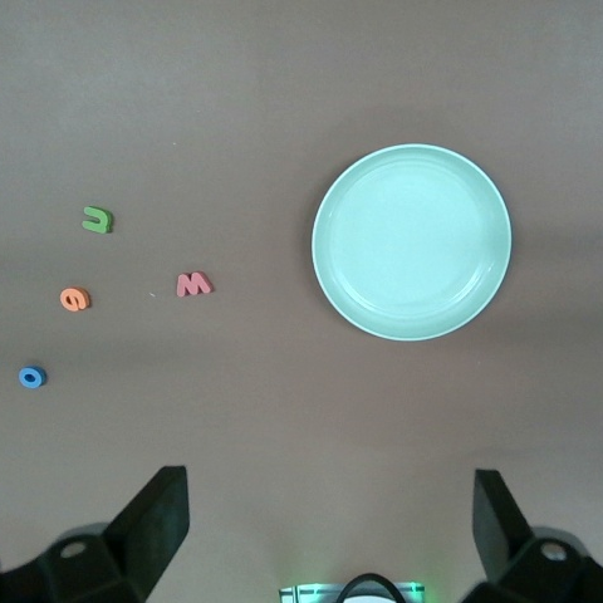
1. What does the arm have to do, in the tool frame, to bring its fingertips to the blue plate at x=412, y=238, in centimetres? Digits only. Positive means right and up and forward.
6.1, 8.7, 34.9
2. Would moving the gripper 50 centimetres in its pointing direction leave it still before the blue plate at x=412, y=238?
no
